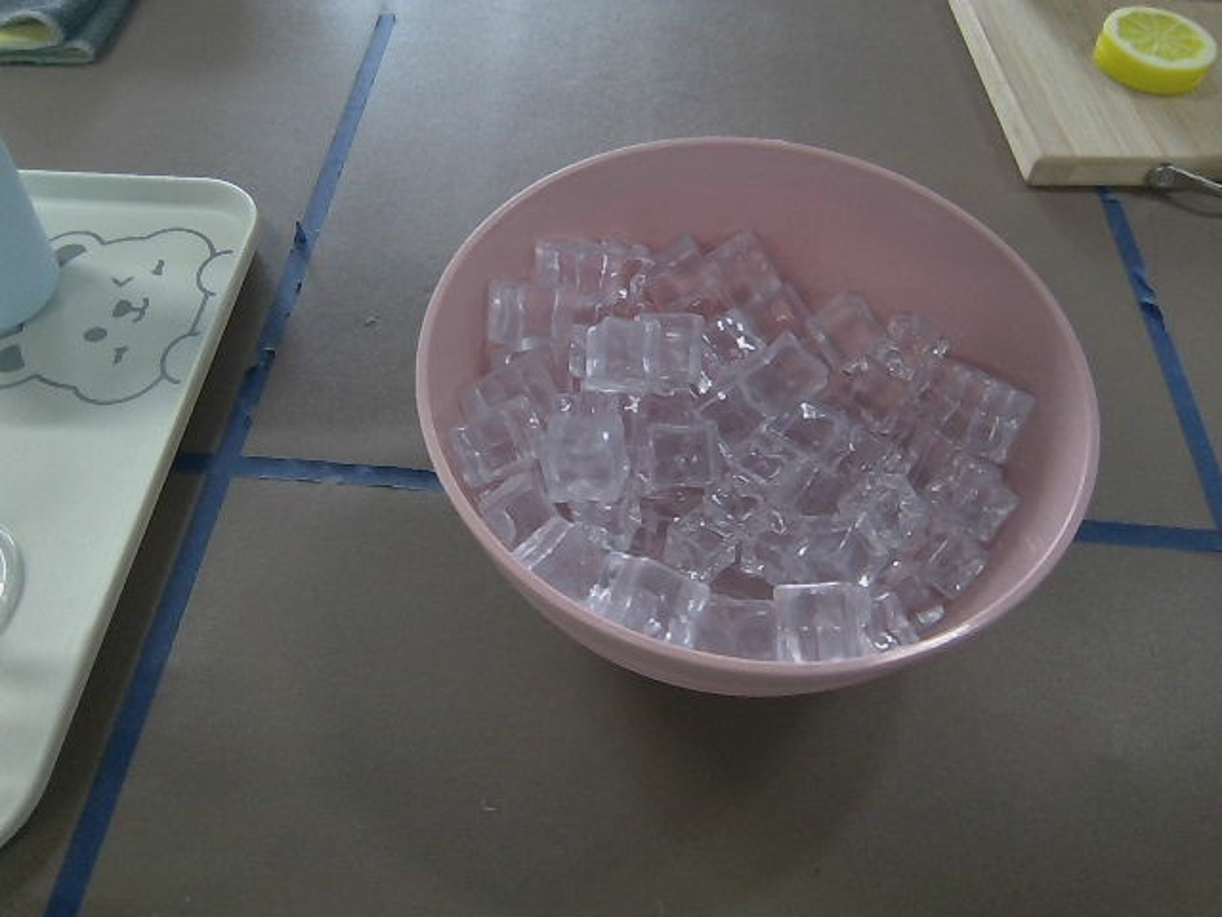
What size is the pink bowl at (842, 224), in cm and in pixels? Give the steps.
Actual span ≈ 20.1 cm
Opposite edges: (421, 416), (1096, 416)
Apparent span = 1096 − 421 = 675 px
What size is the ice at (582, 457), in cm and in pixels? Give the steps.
Actual span ≈ 2.9 cm
Opposite edges: (539, 457), (627, 457)
Apparent span = 627 − 539 = 88 px
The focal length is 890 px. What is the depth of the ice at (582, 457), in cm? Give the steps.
Distance = focal length × actual span ÷ apparent span = 890 × 2.9 ÷ 88 = 29.3 cm
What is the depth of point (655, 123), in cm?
47.9
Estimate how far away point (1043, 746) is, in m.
0.30
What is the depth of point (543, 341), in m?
0.31
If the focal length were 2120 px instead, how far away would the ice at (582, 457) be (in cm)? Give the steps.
Distance = focal length × actual span ÷ apparent span = 2120 × 2.9 ÷ 88 = 69.9 cm
